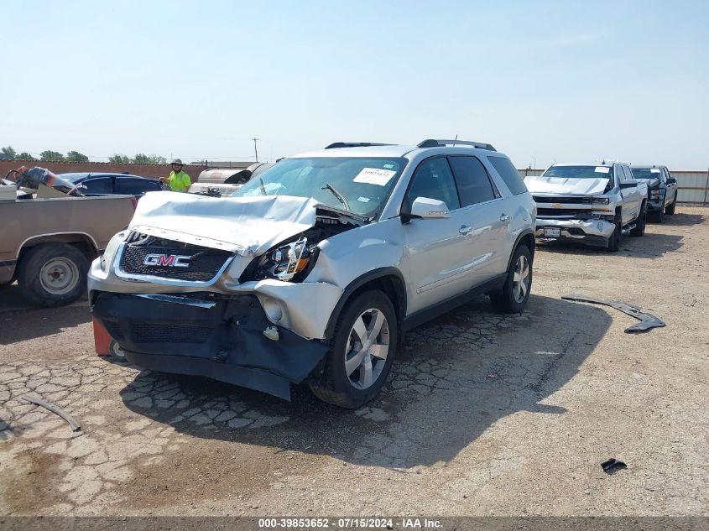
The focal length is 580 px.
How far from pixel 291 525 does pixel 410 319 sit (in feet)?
7.02

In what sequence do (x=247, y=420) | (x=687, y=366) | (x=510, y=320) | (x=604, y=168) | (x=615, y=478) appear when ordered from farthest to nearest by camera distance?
1. (x=604, y=168)
2. (x=510, y=320)
3. (x=687, y=366)
4. (x=247, y=420)
5. (x=615, y=478)

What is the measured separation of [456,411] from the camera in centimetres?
410

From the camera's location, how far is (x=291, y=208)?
388 centimetres

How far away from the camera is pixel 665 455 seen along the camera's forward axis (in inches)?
138

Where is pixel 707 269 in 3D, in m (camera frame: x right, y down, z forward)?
(6.27, 0.07, 10.25)

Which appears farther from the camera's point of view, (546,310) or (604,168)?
(604,168)

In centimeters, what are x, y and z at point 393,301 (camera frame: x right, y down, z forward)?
(30, 28, 444)

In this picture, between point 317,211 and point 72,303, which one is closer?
point 317,211

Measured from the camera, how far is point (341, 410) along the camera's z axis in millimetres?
4016

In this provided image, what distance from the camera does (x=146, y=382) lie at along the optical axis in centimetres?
446

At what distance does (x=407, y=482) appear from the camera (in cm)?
318

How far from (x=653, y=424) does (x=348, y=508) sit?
90.9 inches

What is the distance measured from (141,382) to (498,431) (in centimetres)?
269

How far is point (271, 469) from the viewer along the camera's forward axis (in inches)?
129

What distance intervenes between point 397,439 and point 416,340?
202 centimetres

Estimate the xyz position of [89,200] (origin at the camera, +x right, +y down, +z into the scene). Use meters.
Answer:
(-3.23, -0.79, 7.02)

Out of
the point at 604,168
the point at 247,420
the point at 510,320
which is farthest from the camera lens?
the point at 604,168

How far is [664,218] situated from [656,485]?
2079 cm

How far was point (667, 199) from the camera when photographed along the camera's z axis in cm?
2072

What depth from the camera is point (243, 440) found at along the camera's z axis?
11.8 ft

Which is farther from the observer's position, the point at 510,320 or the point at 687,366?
the point at 510,320

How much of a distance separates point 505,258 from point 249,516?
13.9 ft
